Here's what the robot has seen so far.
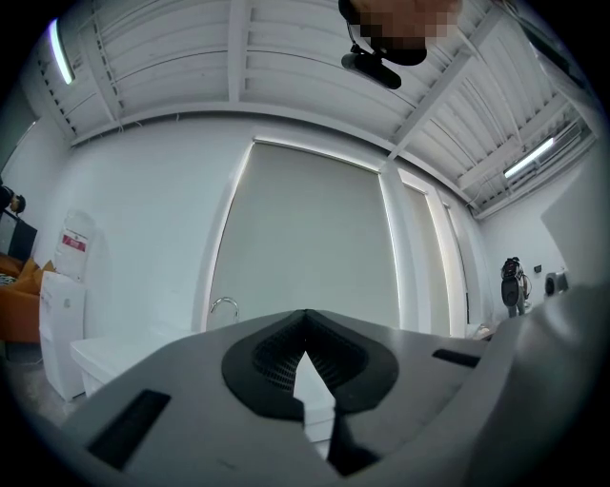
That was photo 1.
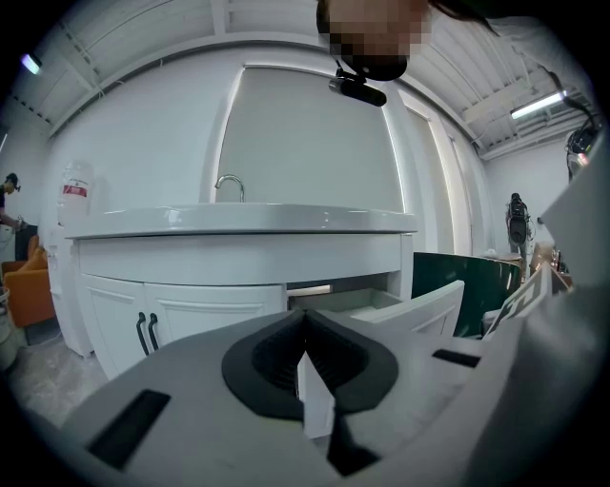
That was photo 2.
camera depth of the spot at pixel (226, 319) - 0.23 m
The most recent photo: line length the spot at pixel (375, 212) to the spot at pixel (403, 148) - 1.36 m
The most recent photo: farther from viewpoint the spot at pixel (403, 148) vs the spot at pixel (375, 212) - the spot at pixel (403, 148)
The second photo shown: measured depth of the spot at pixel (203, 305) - 0.22 m
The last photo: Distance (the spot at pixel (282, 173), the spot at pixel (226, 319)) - 0.92 m
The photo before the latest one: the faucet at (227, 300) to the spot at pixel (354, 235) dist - 1.05 m
